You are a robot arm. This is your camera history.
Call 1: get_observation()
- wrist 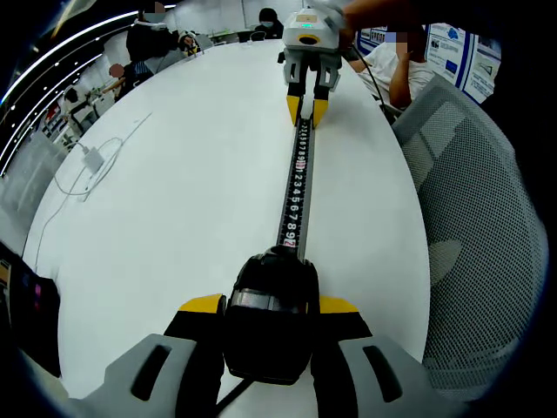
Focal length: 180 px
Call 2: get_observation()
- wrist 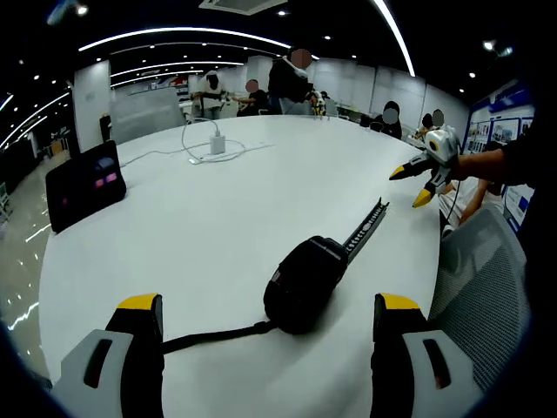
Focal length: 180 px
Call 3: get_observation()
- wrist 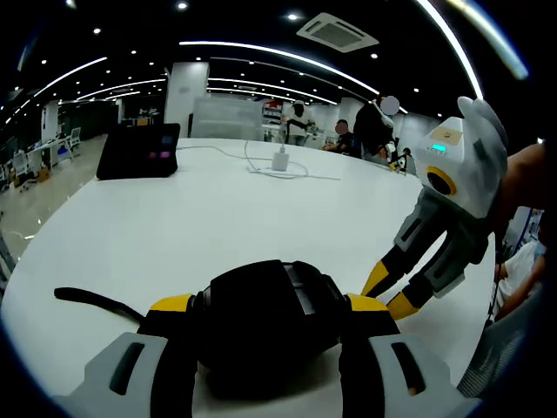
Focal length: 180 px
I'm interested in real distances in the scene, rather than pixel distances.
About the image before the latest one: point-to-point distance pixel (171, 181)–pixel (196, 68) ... 670.2 centimetres
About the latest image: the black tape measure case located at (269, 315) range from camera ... 6.9 centimetres
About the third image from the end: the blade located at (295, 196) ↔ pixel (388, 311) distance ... 16.0 centimetres
